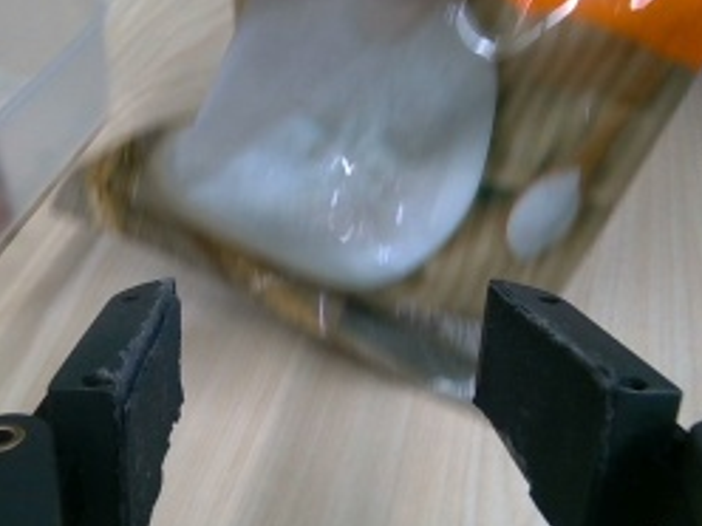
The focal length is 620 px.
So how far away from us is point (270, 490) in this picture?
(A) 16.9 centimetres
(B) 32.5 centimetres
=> A
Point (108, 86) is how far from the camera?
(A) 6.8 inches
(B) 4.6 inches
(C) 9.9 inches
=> C
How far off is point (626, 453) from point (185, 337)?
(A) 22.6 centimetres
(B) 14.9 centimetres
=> B
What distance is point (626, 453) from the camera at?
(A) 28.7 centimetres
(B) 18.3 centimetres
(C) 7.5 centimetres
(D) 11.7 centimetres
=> C
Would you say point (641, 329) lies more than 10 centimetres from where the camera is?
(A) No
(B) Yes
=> B
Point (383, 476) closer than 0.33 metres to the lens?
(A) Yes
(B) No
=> A
